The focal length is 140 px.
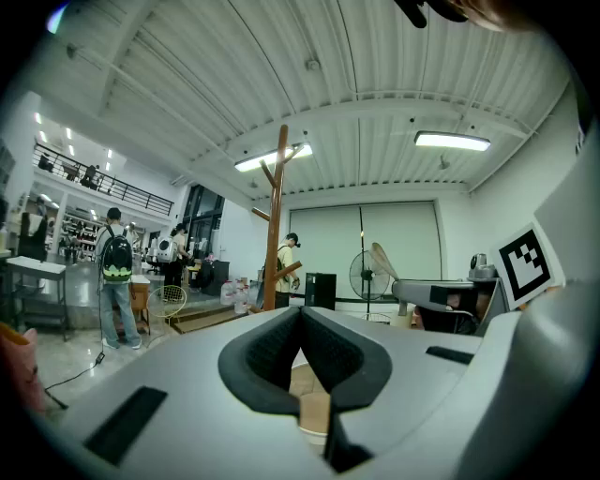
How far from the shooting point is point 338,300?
3.189m

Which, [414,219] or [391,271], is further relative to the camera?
[414,219]

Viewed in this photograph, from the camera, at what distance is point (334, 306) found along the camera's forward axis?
2355mm

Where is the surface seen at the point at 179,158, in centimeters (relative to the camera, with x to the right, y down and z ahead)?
(-247.4, -163.3, 213.7)

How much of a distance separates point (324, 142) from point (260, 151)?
1173 millimetres

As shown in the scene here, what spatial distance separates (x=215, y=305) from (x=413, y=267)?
449.6cm

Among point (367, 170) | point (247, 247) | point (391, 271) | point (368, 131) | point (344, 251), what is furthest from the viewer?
point (247, 247)

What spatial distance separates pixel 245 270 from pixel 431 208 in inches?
205.74

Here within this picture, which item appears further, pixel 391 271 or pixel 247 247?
pixel 247 247

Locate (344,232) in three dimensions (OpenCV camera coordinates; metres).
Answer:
(1.089, -0.144, 3.450)

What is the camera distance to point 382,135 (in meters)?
1.830

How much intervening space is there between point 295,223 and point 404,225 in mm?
2788

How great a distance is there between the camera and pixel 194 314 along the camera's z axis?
2012 mm

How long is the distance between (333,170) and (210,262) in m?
3.704

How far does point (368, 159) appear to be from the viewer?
8.068ft

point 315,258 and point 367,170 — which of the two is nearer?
point 367,170

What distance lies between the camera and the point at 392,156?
7.347 ft

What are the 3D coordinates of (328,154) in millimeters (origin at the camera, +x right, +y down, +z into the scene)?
(520, -1590, 2408)

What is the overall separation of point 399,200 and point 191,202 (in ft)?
21.807

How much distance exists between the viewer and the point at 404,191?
2.975 meters

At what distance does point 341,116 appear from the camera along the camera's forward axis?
1.494 meters

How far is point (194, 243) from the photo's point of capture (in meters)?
4.353

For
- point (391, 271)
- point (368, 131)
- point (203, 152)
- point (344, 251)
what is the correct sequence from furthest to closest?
point (344, 251), point (203, 152), point (368, 131), point (391, 271)
